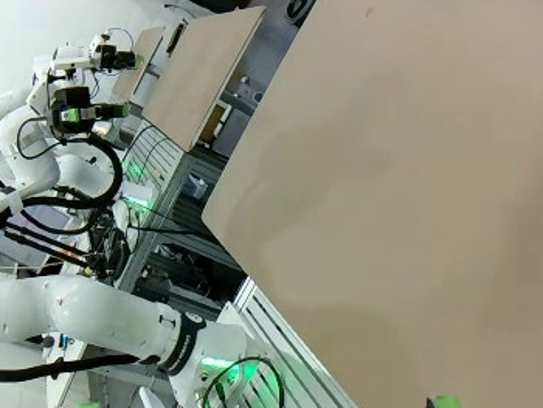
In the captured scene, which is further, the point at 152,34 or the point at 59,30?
the point at 59,30

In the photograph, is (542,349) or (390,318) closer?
(542,349)

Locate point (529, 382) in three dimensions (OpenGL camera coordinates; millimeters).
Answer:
(221, -146, -425)

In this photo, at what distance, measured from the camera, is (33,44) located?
184.32 inches

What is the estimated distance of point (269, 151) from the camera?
41.09 inches

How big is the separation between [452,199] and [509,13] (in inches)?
10.18

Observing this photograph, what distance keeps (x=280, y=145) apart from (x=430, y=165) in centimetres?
40.7

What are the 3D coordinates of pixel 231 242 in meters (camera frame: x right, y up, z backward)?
(-0.071, -0.070, -1.015)

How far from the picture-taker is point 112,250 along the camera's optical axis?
225.9cm

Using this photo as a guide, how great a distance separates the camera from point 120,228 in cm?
221.4

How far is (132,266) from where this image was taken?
2.04m

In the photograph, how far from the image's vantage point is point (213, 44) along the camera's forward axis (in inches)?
93.81

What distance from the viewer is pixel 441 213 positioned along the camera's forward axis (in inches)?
23.82

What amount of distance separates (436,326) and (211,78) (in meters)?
1.79

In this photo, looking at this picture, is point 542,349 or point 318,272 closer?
point 542,349

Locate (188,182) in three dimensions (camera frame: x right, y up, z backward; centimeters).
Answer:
(-33.0, 8.9, -222.9)

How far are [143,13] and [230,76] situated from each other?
143.50 inches

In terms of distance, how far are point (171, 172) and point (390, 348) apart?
158.2cm

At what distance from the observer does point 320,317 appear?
0.71 m

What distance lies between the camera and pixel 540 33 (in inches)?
22.85

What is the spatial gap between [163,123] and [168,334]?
1639mm

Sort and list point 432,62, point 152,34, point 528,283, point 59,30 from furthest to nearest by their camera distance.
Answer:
point 59,30 > point 152,34 > point 432,62 > point 528,283

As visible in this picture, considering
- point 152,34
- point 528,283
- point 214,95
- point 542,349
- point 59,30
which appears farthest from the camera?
point 59,30
